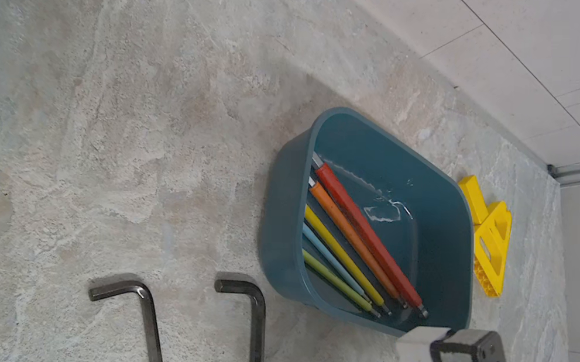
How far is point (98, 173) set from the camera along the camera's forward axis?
25.5 centimetres

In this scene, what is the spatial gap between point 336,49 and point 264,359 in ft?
1.023

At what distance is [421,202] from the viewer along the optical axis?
0.463m

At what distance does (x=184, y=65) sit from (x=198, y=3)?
0.058m

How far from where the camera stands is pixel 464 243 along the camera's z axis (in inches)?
17.31

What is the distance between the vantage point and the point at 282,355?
1.087 ft

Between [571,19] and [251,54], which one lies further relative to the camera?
[571,19]

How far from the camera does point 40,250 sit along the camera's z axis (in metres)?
0.224

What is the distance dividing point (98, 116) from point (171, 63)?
75mm

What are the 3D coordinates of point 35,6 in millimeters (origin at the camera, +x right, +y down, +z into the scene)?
(-171, -109, 247)

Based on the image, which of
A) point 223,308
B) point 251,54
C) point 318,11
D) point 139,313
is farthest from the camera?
point 318,11

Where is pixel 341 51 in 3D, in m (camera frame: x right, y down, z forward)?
(0.053, -0.133, 0.456)

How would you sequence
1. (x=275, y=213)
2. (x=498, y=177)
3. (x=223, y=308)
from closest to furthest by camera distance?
(x=223, y=308) → (x=275, y=213) → (x=498, y=177)

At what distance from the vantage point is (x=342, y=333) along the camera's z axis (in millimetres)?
381

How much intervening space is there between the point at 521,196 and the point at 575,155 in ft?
0.586

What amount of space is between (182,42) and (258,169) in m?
0.118

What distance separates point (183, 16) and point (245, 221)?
6.67 inches

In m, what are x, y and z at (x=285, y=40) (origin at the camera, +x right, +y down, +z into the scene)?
(-0.008, -0.130, 0.399)

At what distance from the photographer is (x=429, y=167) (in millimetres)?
410

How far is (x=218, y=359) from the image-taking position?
29.1 centimetres

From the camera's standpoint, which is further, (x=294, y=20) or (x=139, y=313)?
(x=294, y=20)

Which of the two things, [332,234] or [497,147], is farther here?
[497,147]

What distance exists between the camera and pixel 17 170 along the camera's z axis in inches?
8.78
